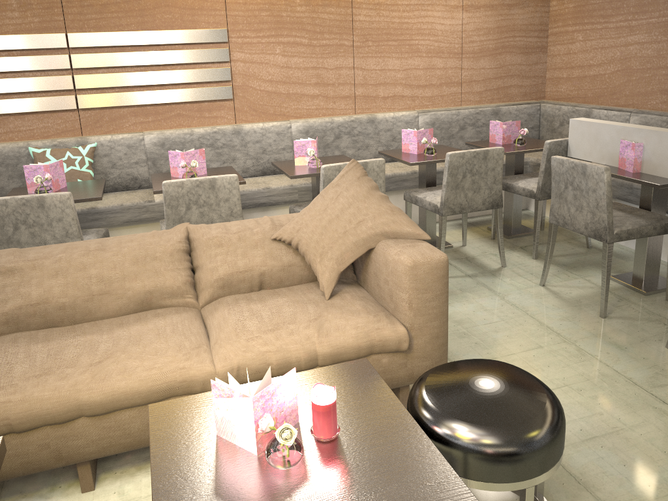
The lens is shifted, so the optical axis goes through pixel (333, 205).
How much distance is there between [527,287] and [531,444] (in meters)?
1.98

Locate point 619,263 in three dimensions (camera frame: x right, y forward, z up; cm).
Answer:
(177, 357, -36)

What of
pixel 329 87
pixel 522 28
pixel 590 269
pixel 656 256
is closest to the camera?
pixel 656 256

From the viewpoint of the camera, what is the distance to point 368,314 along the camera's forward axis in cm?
212

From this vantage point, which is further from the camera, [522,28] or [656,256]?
[522,28]

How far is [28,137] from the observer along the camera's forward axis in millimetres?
3921

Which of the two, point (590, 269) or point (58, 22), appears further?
point (58, 22)

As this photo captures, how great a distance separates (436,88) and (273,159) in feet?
5.03

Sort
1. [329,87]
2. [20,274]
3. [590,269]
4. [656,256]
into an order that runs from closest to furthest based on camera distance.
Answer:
[20,274], [656,256], [590,269], [329,87]

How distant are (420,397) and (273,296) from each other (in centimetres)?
89

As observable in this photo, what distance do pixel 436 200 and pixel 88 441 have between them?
2.30m

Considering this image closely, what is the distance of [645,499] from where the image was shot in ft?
5.70

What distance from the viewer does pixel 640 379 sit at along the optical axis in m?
2.34

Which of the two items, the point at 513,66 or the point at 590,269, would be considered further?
the point at 513,66

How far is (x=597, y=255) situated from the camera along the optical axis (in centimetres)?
372

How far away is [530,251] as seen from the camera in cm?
384

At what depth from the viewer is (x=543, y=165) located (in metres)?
3.57

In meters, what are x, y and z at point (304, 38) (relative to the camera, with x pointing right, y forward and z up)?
(-0.22, 4.37, 1.26)

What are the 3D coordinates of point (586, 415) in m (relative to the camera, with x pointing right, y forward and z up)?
(0.94, 2.14, -0.78)

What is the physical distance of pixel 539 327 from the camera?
111 inches

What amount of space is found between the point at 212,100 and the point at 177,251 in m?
2.19

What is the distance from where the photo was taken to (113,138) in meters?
3.94

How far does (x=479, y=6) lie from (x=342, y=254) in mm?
3320
